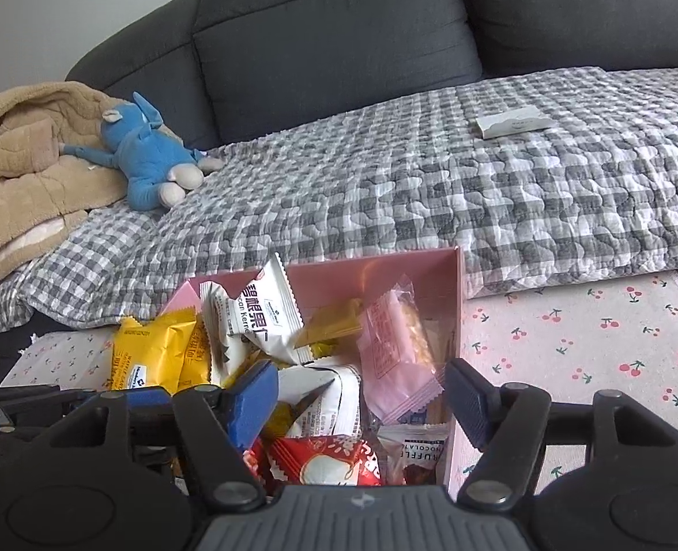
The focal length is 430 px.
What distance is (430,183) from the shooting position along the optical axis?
1.191 ft

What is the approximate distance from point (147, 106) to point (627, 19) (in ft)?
3.153

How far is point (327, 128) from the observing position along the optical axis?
0.712 meters

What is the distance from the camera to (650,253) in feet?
0.880

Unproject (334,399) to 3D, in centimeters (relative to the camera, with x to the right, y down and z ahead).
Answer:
(-0.3, 6.5, 21.8)

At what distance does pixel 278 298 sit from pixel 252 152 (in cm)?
51.9

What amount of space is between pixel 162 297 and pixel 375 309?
27.0cm

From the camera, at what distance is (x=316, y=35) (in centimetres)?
74.1

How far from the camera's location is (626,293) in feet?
0.895

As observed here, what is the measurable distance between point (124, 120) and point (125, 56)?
31.9 cm

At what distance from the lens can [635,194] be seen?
282 mm

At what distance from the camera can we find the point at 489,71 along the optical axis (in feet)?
2.380

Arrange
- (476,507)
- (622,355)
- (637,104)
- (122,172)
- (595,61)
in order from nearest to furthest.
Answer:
(476,507), (622,355), (637,104), (595,61), (122,172)

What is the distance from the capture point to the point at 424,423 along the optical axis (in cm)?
21.3

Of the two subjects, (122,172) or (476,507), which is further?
(122,172)

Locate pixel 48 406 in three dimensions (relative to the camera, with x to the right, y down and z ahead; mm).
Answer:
(-143, 64, 167)

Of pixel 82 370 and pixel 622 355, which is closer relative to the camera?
pixel 622 355

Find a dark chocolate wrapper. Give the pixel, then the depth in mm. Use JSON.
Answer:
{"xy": [420, 447], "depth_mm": 195}
